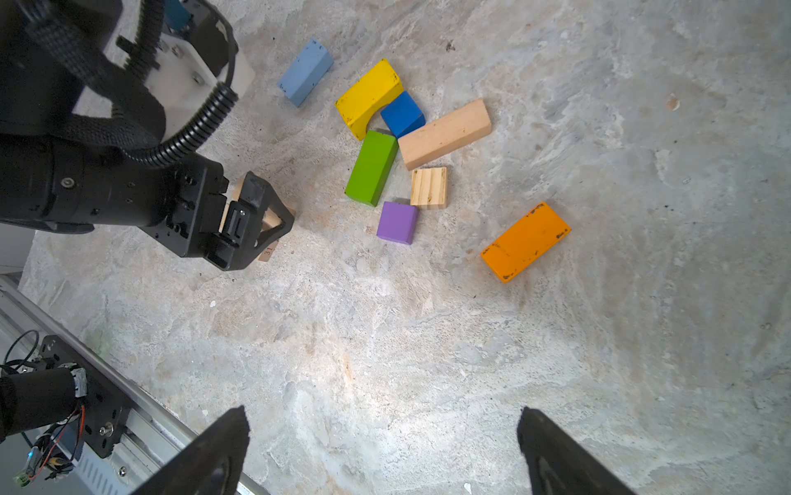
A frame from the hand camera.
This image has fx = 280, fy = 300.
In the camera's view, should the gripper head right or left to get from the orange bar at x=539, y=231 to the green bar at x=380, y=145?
left
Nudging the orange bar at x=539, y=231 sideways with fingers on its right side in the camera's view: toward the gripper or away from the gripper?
toward the gripper
